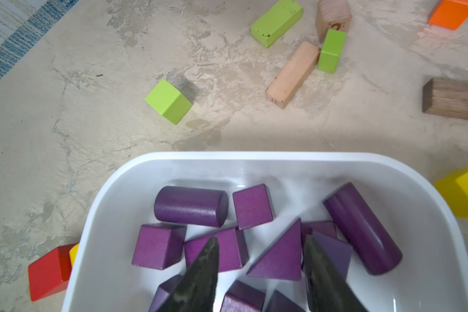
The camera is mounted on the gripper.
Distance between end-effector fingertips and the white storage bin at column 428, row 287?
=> 12.1 centimetres
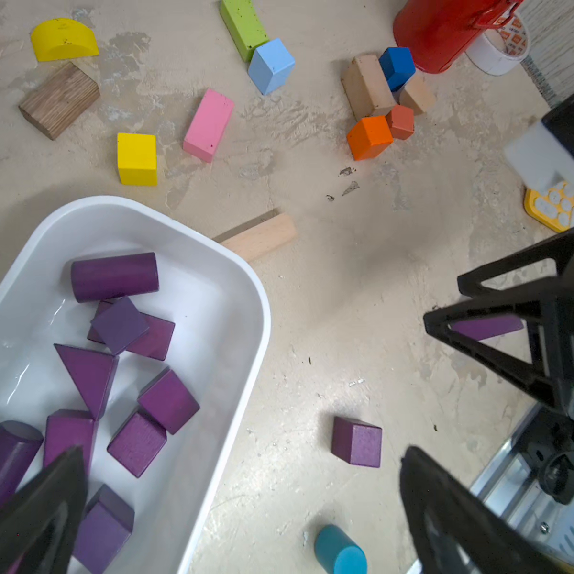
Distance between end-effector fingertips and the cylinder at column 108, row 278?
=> 17.5 centimetres
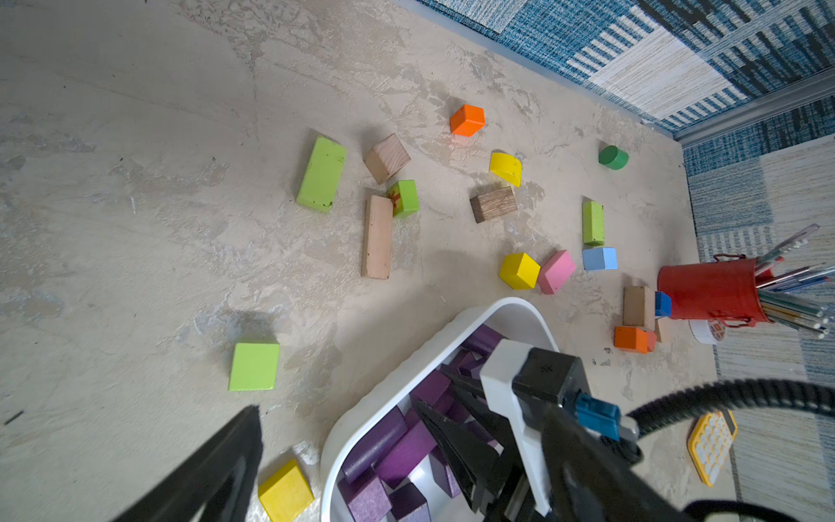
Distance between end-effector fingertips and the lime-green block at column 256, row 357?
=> 15.1 centimetres
